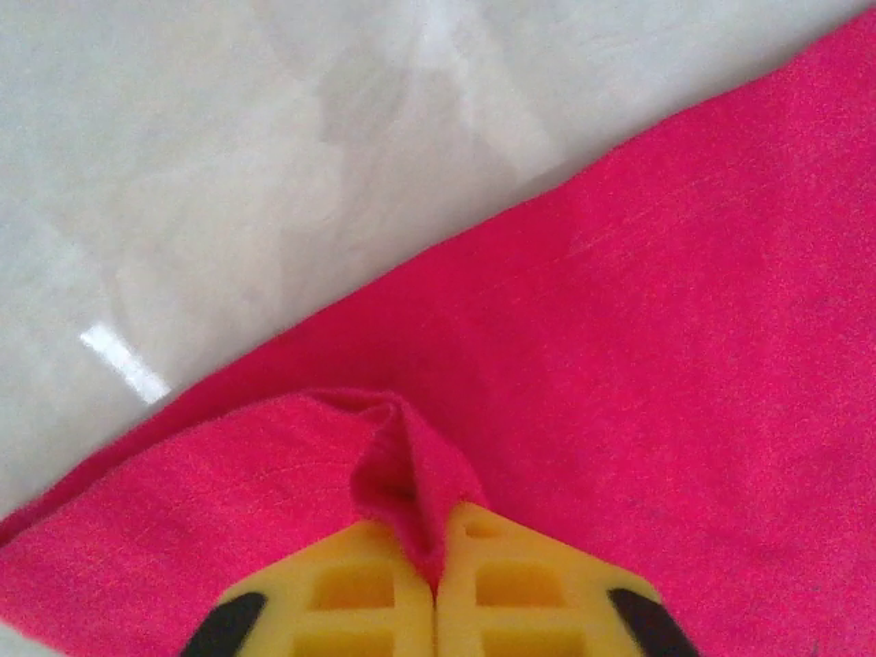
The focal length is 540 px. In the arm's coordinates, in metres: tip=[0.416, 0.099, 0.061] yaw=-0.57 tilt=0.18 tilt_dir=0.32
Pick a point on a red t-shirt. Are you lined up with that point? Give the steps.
Red t-shirt: pixel (643, 356)
Where the gripper would land: (417, 437)
Offset right in the image ≈ 0.052 m
Offset up in the image ≈ 0.018 m
Image right, in the arm's axes = (cos(yaw), sin(yaw)) = (cos(-0.57), sin(-0.57)) = (0.842, -0.540)
Image up, in the arm's axes = (-sin(yaw), cos(yaw)) = (0.540, 0.842)
Move = offset right × image right + offset up × image up = 0.052 × (0.842, -0.540) + 0.018 × (0.540, 0.842) = (0.054, -0.013) m
New position = tip + move = (0.416, 0.099) + (0.054, -0.013) = (0.470, 0.086) m
Length of the move = √(0.054² + (-0.013)²) = 0.056 m
Lined up (within 0.02 m)? 0.056 ≥ 0.02, so no
